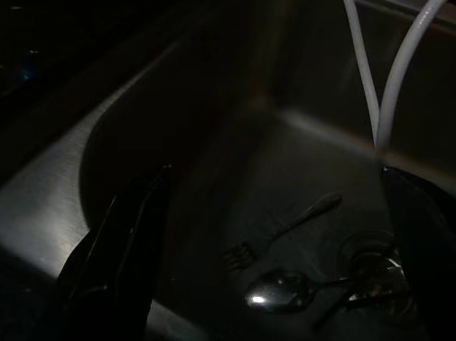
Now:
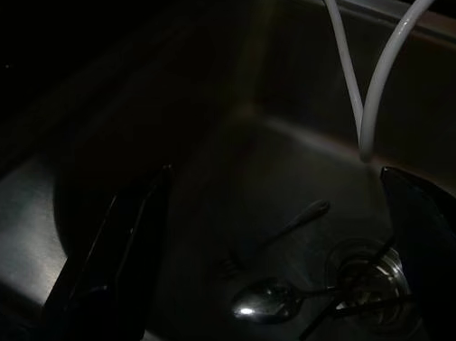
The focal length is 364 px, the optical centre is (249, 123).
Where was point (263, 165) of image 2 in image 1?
[275, 157]
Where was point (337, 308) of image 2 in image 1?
[350, 299]
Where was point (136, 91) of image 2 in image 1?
[154, 80]
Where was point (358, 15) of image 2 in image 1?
[374, 7]
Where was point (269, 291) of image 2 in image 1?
[281, 281]
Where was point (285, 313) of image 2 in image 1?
[298, 302]
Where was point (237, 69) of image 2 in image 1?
[250, 60]
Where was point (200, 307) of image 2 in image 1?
[214, 296]
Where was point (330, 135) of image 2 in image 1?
[343, 128]
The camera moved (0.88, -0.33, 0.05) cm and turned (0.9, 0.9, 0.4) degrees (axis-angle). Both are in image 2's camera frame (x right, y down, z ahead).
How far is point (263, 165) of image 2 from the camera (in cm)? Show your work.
In image 1: (275, 157)
Lens distortion: small
With the camera's turn undone = (275, 157) rotated by (-0.9, -0.9, -0.4) degrees = (270, 163)
Shift in x = 270 - 263 = 7 px, too small to triangulate
Depth ≈ 45.7 cm
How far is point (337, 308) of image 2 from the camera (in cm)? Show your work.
In image 1: (350, 299)
Lens distortion: small
With the camera's turn undone = (350, 299) rotated by (-0.9, -0.9, -0.4) degrees = (346, 305)
Shift in x = 346 - 337 = 9 px, too small to triangulate
Depth ≈ 36.7 cm
